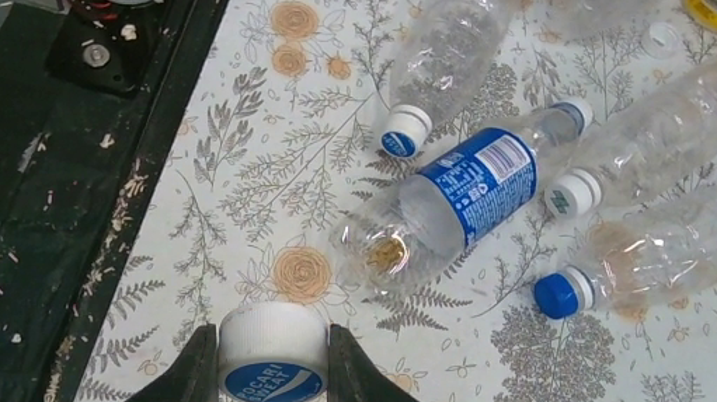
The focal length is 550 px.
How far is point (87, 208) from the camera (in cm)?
37.9
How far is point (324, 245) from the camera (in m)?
0.38
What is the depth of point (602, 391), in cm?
37.3
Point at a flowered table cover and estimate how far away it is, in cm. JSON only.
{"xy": [272, 157], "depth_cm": 40.1}
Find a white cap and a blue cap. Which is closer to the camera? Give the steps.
White cap: at (272, 343), depth ≈ 13.0 cm
Blue cap: at (553, 292), depth ≈ 36.1 cm
Compare the depths: 13.0 < 36.1
Closer to the camera: white cap
